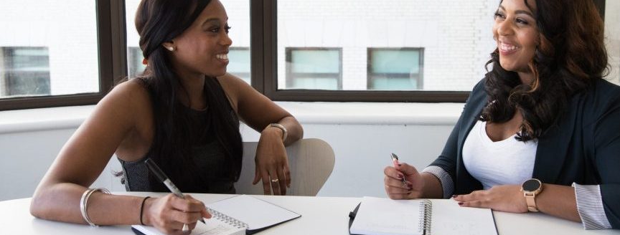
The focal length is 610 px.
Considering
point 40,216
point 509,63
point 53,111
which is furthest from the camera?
point 53,111

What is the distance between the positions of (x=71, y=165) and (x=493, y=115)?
1161 mm

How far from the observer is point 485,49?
3.35 metres

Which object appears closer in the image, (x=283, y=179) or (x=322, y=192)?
(x=283, y=179)

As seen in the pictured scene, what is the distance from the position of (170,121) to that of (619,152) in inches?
47.1

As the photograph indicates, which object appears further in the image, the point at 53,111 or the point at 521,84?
the point at 53,111

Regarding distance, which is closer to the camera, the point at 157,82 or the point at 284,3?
the point at 157,82

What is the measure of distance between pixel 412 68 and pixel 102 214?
2.34 metres

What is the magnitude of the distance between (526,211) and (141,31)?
1.23 meters

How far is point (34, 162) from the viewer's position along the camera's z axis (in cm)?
279

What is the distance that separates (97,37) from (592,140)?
2.60 metres

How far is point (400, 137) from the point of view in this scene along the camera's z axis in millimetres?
2938

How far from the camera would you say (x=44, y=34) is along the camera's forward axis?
10.4 feet

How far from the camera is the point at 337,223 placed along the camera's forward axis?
141 centimetres

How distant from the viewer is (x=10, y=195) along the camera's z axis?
2.76m

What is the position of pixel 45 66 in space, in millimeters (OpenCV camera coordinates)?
(-1365, -262, 3206)

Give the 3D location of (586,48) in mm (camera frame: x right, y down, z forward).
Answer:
(750, -188, 1607)

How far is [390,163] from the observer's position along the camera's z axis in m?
2.93

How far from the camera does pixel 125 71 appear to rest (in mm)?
3338

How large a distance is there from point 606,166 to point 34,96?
275 cm

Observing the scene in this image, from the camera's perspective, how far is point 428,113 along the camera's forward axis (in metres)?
2.98

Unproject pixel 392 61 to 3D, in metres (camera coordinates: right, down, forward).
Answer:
(0.47, -0.31, 3.41)

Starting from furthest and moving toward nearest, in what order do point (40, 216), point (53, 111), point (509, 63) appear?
point (53, 111) > point (509, 63) > point (40, 216)
